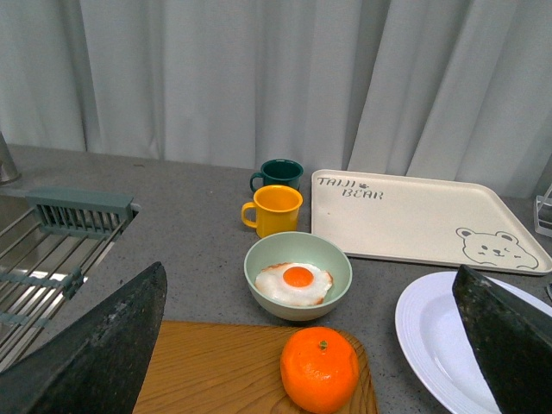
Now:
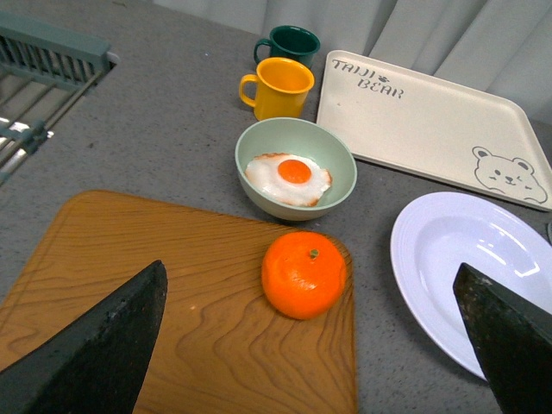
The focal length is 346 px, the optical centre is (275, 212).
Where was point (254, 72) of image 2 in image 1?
[251, 200]
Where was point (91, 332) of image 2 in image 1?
on the gripper
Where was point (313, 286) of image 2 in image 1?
[328, 376]
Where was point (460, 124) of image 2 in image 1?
[439, 211]
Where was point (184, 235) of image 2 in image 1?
[207, 349]
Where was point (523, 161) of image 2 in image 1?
[506, 234]
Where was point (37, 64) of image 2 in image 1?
[73, 221]
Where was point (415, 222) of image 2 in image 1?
[415, 304]
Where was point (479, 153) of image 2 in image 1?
[463, 233]
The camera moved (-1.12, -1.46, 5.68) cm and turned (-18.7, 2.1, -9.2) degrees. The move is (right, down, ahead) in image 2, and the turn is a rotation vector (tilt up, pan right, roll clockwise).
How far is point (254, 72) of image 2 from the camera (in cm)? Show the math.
In image 1: (251, 200)
Lens distortion: small
With the camera's turn undone = (251, 200) rotated by (18.7, -2.1, 9.2) degrees = (248, 76)
Parallax in x = 248 - 254 = -6 px, too small to triangulate
Estimated depth ≈ 55.3 cm
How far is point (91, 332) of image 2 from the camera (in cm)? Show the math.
In image 1: it moves with the camera, so can't triangulate
Estimated depth ≈ 6.9 cm
